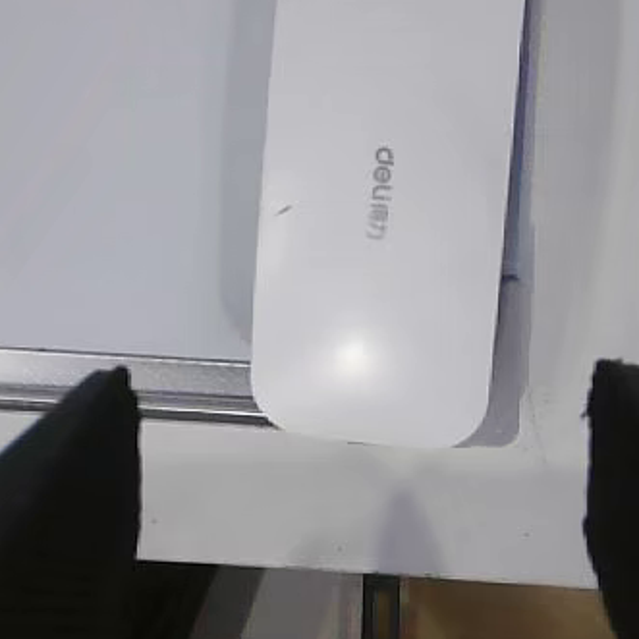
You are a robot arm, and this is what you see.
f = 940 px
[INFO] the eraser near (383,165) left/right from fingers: Right 0.008 m.
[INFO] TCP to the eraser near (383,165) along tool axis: 0.118 m.
